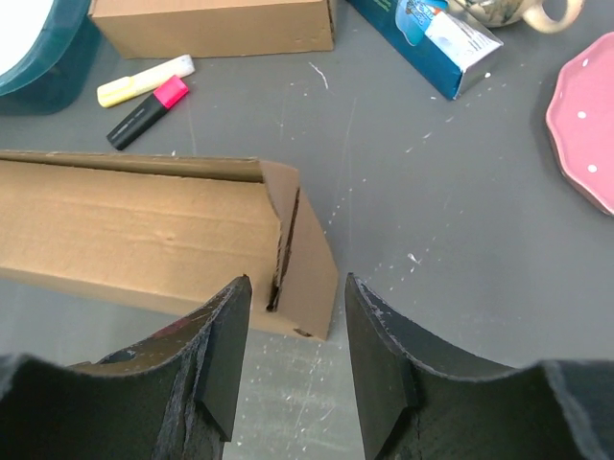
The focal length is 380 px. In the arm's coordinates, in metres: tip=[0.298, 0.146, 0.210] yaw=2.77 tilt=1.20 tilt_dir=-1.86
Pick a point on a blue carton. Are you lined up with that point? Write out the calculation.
Blue carton: pixel (451, 48)
Where the gripper would land if lowered straight down: (341, 325)
Error right in the picture ≈ 0.110 m
Error up in the picture ≈ 0.238 m
Picture right, in the arm's axes = (cos(yaw), sin(yaw)) = (cos(2.77), sin(2.77)) = (-0.932, 0.363)
Picture up, in the arm's axes = (-sin(yaw), cos(yaw)) = (-0.363, -0.932)
Move = error right * picture right + error up * picture up = 0.110 * (-0.932, 0.363) + 0.238 * (-0.363, -0.932) = (-0.189, -0.182) m
Goal = tip + move = (0.298, 0.146) + (-0.189, -0.182) = (0.109, -0.036) m
Distance to move = sqrt((-0.189)^2 + (-0.182)^2) = 0.262 m
Lined up (within 0.02 m)? 0.262 >= 0.02, so no
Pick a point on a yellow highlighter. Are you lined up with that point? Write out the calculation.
Yellow highlighter: pixel (125, 88)
Where the gripper would land if lowered straight down: (341, 325)
Error right in the picture ≈ -0.239 m
Error up in the picture ≈ 0.262 m
Picture right, in the arm's axes = (cos(yaw), sin(yaw)) = (cos(2.77), sin(2.77)) = (-0.932, 0.363)
Picture up, in the arm's axes = (-sin(yaw), cos(yaw)) = (-0.363, -0.932)
Move = error right * picture right + error up * picture up = -0.239 * (-0.932, 0.363) + 0.262 * (-0.363, -0.932) = (0.128, -0.331) m
Goal = tip + move = (0.298, 0.146) + (0.128, -0.331) = (0.426, -0.185) m
Distance to move = sqrt(0.128^2 + (-0.331)^2) = 0.355 m
Lined up (within 0.02 m)? 0.355 >= 0.02, so no
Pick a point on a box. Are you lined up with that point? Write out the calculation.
Box: pixel (141, 28)
Where the gripper would land if lowered straight down: (341, 325)
Error right in the picture ≈ -0.204 m
Error up in the picture ≈ 0.310 m
Picture right, in the arm's axes = (cos(yaw), sin(yaw)) = (cos(2.77), sin(2.77)) = (-0.932, 0.363)
Picture up, in the arm's axes = (-sin(yaw), cos(yaw)) = (-0.363, -0.932)
Move = error right * picture right + error up * picture up = -0.204 * (-0.932, 0.363) + 0.310 * (-0.363, -0.932) = (0.078, -0.363) m
Goal = tip + move = (0.298, 0.146) + (0.078, -0.363) = (0.376, -0.217) m
Distance to move = sqrt(0.078^2 + (-0.363)^2) = 0.371 m
Lined up (within 0.02 m)? 0.371 >= 0.02, so no
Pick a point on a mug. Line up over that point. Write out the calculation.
Mug: pixel (495, 13)
Where the gripper would land if lowered straight down: (341, 325)
Error right in the picture ≈ 0.153 m
Error up in the picture ≈ 0.272 m
Picture right, in the arm's axes = (cos(yaw), sin(yaw)) = (cos(2.77), sin(2.77)) = (-0.932, 0.363)
Picture up, in the arm's axes = (-sin(yaw), cos(yaw)) = (-0.363, -0.932)
Move = error right * picture right + error up * picture up = 0.153 * (-0.932, 0.363) + 0.272 * (-0.363, -0.932) = (-0.241, -0.198) m
Goal = tip + move = (0.298, 0.146) + (-0.241, -0.198) = (0.057, -0.052) m
Distance to move = sqrt((-0.241)^2 + (-0.198)^2) = 0.312 m
Already lined up (within 0.02 m)? 0.312 >= 0.02, so no
